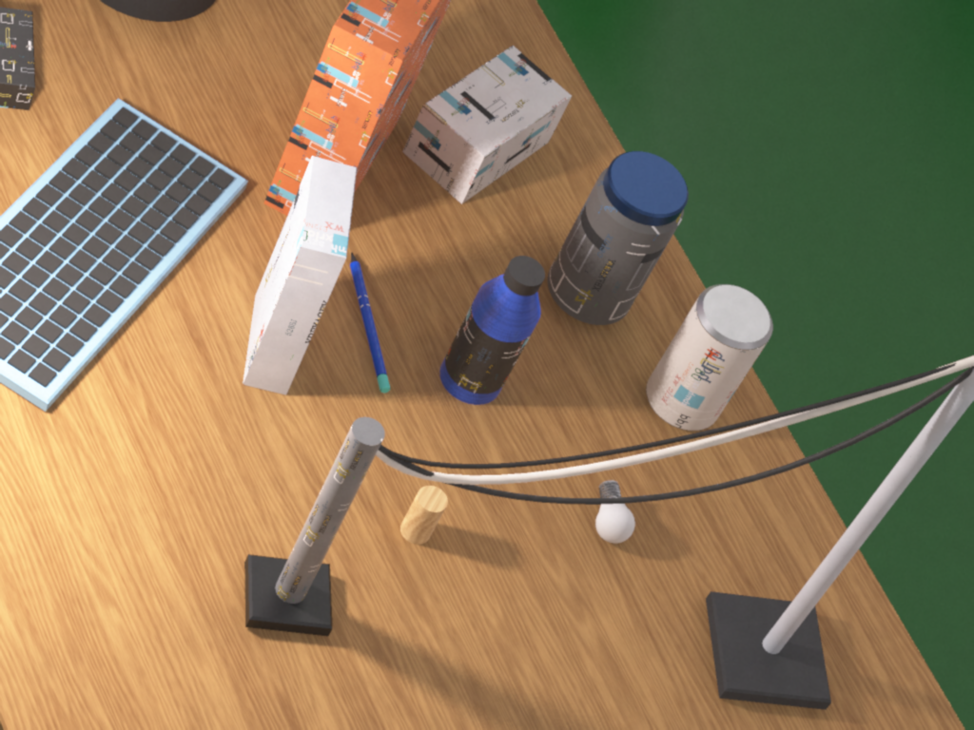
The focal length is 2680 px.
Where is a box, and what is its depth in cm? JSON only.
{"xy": [486, 124], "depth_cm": 227.8}
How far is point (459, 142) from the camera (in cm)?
226.4
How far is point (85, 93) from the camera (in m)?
2.24
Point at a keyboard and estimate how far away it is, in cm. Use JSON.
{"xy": [98, 243], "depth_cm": 212.6}
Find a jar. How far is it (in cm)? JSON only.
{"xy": [617, 238], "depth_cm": 217.5}
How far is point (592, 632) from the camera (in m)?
2.07
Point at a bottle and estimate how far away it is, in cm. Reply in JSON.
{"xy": [494, 333], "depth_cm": 210.2}
